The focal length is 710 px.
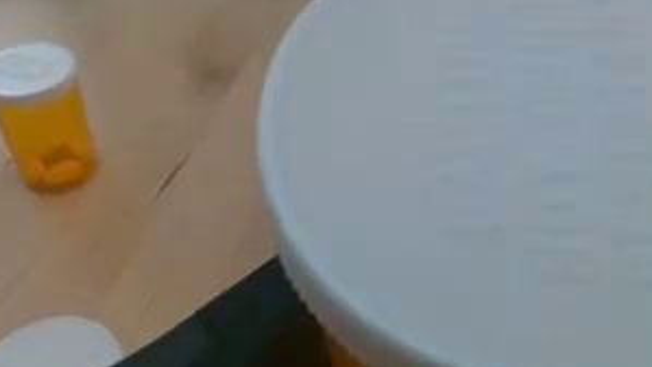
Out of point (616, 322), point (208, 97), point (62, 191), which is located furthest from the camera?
point (208, 97)

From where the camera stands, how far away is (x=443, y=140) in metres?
0.054

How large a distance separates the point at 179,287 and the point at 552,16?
0.971 ft

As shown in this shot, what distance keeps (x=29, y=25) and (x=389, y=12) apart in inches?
19.18

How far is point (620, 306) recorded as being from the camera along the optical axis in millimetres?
46

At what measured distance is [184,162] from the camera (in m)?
0.398

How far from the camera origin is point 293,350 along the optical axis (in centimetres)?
8.1

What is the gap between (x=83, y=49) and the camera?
476mm

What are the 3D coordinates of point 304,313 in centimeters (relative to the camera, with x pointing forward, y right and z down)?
(8.4, -0.2, 1.5)

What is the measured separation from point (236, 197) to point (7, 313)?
0.117m

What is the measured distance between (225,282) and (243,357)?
273 millimetres

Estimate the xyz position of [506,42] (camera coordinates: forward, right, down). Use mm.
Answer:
(59, 16, -12)

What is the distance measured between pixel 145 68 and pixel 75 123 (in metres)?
0.108

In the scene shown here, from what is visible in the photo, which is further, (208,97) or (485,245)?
(208,97)

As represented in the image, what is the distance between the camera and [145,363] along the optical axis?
0.227ft

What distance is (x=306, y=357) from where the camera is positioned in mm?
87

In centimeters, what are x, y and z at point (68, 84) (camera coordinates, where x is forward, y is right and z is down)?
(34.5, -12.0, -4.7)

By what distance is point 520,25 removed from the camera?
60 millimetres

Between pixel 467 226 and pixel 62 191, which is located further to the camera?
pixel 62 191

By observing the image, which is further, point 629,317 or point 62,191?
point 62,191

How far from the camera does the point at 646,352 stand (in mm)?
44

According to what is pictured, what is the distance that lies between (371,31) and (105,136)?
0.373 m

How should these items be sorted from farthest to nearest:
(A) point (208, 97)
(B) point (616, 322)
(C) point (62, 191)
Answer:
(A) point (208, 97)
(C) point (62, 191)
(B) point (616, 322)
